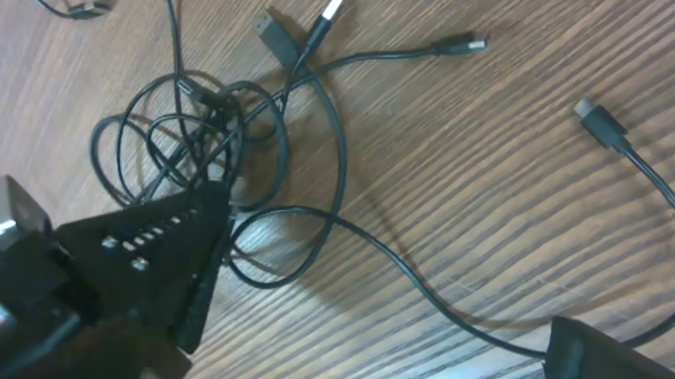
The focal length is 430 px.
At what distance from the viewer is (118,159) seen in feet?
1.098

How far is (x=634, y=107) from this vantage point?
168mm

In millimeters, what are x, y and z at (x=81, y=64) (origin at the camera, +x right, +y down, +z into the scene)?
(-202, -99, 340)

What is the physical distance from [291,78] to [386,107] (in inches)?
2.31

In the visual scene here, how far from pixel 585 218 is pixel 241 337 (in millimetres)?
237

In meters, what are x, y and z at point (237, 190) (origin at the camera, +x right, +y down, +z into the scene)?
(-0.066, 0.001, 0.284)

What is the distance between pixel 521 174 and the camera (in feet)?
0.639

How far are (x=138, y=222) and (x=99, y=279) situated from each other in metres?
0.038

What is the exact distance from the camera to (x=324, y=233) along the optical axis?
9.97 inches

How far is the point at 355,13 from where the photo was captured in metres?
0.219

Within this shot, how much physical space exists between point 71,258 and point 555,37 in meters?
0.224

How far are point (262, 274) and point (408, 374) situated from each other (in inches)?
4.40

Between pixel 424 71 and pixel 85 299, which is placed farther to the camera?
pixel 424 71

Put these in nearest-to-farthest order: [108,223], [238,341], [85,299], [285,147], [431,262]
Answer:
[85,299]
[108,223]
[431,262]
[285,147]
[238,341]

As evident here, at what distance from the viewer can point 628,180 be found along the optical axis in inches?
6.85

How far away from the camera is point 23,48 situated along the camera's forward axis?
376mm

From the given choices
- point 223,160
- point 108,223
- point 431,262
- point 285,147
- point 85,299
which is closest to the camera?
point 85,299

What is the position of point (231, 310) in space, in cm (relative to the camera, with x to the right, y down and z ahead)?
(-7.5, 8.7, 30.9)

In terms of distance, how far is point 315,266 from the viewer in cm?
26.4

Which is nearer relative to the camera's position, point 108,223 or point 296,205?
point 108,223

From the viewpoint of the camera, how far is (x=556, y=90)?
18.1 cm

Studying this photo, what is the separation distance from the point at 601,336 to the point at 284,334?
23.6cm

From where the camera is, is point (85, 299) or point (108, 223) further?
point (108, 223)
